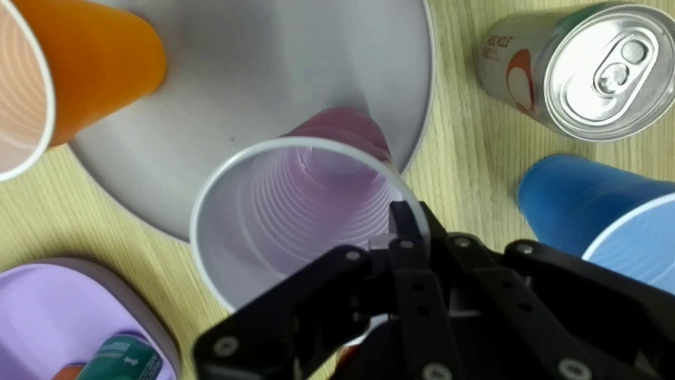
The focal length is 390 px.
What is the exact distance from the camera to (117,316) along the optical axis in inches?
13.60

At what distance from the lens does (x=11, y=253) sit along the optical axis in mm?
338

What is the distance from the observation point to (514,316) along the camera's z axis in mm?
88

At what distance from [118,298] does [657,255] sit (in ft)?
1.241

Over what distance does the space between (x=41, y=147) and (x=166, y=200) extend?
0.469ft

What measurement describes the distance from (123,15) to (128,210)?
0.142 meters

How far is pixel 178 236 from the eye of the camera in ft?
1.007

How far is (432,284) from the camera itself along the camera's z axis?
0.100 meters

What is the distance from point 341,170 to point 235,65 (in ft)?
0.333

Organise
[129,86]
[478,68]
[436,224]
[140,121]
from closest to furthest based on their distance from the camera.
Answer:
[436,224] < [129,86] < [478,68] < [140,121]

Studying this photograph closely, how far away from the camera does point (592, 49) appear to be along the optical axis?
0.153 m

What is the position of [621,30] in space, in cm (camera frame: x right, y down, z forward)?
(10.9, -6.2, 15.0)

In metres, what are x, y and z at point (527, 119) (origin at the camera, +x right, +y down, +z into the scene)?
(0.128, -0.049, 0.265)

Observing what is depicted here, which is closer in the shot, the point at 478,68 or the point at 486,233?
the point at 478,68

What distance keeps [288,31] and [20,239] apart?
0.291 meters

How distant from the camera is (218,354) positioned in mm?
83

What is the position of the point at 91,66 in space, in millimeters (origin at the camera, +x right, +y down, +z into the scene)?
(-115, -57, 179)

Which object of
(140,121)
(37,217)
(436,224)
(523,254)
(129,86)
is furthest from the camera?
(37,217)

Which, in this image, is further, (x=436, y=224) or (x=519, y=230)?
(x=519, y=230)

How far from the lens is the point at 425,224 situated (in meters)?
0.140

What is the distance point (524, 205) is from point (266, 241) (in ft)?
0.595

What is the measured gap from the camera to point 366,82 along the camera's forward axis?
260 millimetres

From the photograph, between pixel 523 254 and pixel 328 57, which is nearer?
pixel 523 254
